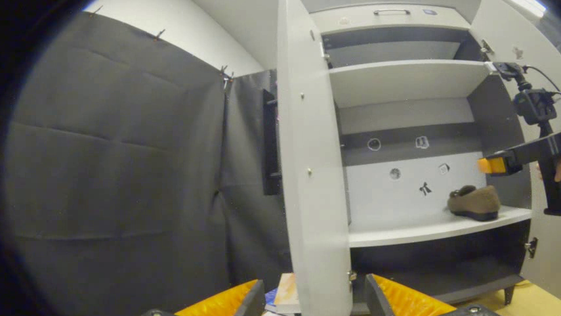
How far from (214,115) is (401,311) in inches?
55.46

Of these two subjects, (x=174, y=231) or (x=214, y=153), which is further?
(x=214, y=153)

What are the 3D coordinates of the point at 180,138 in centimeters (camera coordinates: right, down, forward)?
(-55.8, -13.4, 107.9)

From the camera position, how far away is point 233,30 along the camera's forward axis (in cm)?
214.1

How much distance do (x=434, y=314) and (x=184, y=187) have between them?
3.762ft

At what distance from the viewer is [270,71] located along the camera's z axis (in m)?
1.300

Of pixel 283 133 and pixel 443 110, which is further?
pixel 443 110

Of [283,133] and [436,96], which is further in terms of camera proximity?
[436,96]

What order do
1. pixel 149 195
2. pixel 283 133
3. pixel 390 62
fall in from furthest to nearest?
pixel 149 195
pixel 390 62
pixel 283 133

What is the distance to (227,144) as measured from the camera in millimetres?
1277

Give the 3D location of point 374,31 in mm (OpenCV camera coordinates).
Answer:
(267, -459, 497)

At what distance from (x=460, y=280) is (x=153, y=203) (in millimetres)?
1201

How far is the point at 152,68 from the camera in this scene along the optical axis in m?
0.931

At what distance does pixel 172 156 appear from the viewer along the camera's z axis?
1.017 m

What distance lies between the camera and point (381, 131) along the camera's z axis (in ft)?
2.161

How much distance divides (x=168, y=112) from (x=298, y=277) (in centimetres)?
114.9

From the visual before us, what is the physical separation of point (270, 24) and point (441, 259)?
2815 mm

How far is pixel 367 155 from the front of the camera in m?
0.671

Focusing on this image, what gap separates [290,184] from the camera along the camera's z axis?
0.638 feet

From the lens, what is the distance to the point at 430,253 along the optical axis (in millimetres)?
468

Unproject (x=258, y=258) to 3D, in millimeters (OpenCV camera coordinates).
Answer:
(-148, 651, 1086)

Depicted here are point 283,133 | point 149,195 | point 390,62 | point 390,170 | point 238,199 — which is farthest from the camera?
point 238,199

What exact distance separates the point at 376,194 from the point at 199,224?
917 millimetres
